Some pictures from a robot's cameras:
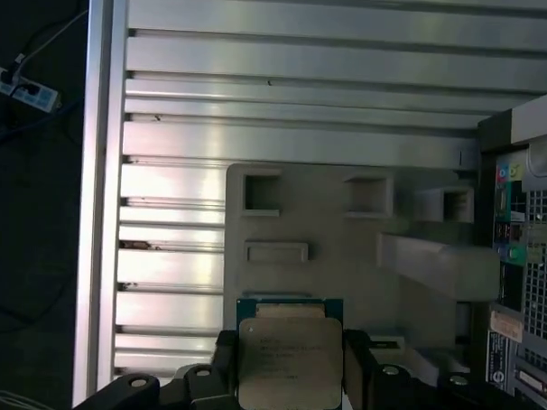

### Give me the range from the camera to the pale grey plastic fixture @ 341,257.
Approx. 32.8 cm.

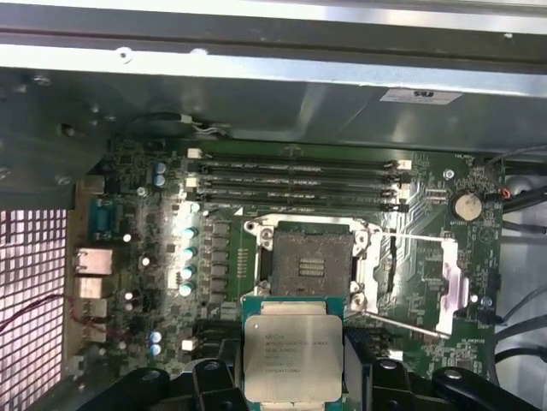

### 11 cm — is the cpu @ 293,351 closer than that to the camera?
Nope.

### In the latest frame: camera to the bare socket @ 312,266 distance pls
Approx. 25.3 cm.

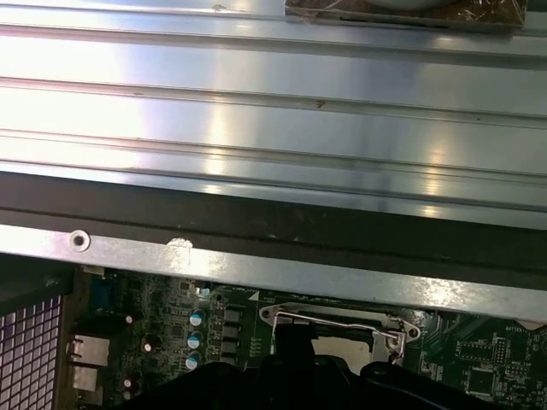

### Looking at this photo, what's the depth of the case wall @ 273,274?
Approx. 7.1 cm.

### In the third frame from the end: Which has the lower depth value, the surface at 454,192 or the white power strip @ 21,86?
The surface at 454,192.

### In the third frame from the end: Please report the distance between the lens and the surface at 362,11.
Approx. 33.7 cm.

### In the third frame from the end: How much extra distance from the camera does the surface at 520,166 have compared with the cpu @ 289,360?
Approx. 14.7 cm.

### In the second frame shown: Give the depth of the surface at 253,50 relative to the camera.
Approx. 10.3 cm.

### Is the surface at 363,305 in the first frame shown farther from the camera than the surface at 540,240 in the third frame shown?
Yep.

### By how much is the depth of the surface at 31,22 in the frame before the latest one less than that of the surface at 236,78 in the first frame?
23.3 cm.

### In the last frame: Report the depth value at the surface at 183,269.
Approx. 7.3 cm.

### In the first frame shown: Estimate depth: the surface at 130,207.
Approx. 32.9 cm.

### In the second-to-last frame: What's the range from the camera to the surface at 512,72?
Approx. 10.4 cm.

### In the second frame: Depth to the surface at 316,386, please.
Approx. 14.8 cm.

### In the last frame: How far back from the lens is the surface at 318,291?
Approx. 7.1 cm.

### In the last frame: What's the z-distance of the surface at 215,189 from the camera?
Approx. 25.6 cm.

